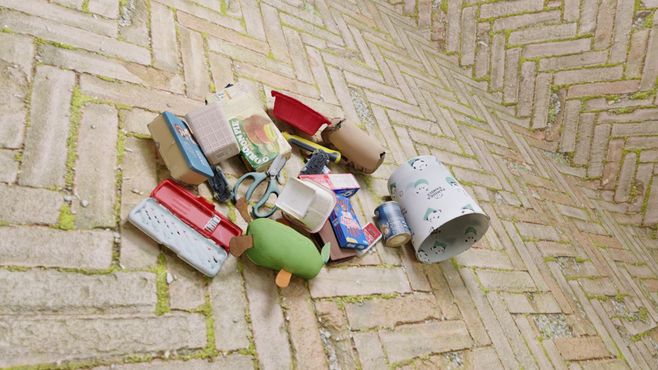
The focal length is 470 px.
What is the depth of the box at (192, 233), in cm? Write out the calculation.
Endpoints: (141, 200), (225, 260)
Actual size ≈ 20.8 cm
Size in pixels = sqrt((225 - 141)^2 + (260 - 200)^2) = 103 px
Depth = focal length * actual size / size in pixels = 470 * 20.8 / 103 = 94.9 cm
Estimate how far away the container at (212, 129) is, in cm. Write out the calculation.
Endpoints: (201, 107), (226, 159)
Actual size ≈ 13.6 cm
Size in pixels = sqrt((226 - 201)^2 + (159 - 107)^2) = 58 px
Depth = focal length * actual size / size in pixels = 470 * 13.6 / 58 = 110.2 cm
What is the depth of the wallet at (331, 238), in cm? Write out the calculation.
Endpoints: (325, 222), (356, 256)
Actual size ≈ 11.5 cm
Size in pixels = sqrt((356 - 325)^2 + (256 - 222)^2) = 46 px
Depth = focal length * actual size / size in pixels = 470 * 11.5 / 46 = 117.5 cm
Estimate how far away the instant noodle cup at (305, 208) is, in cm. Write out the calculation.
Endpoints: (282, 188), (329, 215)
Actual size ≈ 12.7 cm
Size in pixels = sqrt((329 - 282)^2 + (215 - 188)^2) = 54 px
Depth = focal length * actual size / size in pixels = 470 * 12.7 / 54 = 110.5 cm
